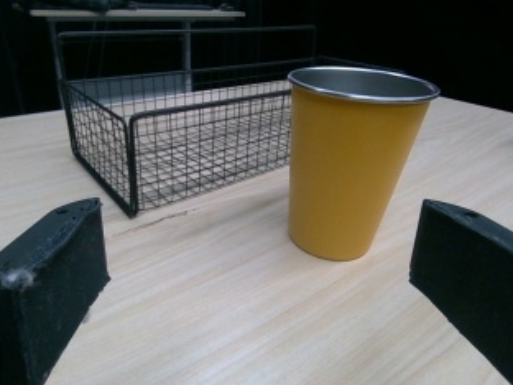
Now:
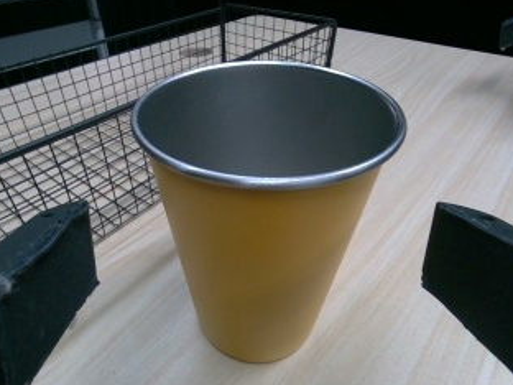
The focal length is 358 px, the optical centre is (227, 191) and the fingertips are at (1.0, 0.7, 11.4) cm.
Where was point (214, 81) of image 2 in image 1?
[326, 77]
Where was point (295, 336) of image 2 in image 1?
[354, 248]
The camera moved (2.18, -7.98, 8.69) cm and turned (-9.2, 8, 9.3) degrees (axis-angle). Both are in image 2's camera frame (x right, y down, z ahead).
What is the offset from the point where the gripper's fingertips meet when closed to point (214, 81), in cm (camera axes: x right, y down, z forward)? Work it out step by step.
Same point in image 1: (326, 77)
Lens distortion: small
With the camera's turn undone = (326, 77) rotated by (9.2, -8, -9.3) degrees = (254, 2)
Disparity in y = 2 - 81 = -79 px
Pixels from centre = 2 - 191 = -189 px
Depth = (focal length · move down - pixels from centre · move ahead) / disparity = (358 · (-7.98) - (-189) · 8.69) / (-79) = (-2856.84 - (-1642.41)) / (-79) = -1214.43 / (-79) = 15.4 cm
Right of the camera = (x - centre x) · depth / focal length = (214 - 227) · 15.4 / 358 = -0.6 cm
Down from the camera = (y - centre y) · depth / focal length = (81 - 191) · 15.4 / 358 = -4.7 cm
Offset = (right, down, depth) - fingertips = (-0.6, -4.7, 15.4) - (1.0, 0.7, 11.4) = (-1.6, -5.4, 4.0) cm
Between the fingers? no
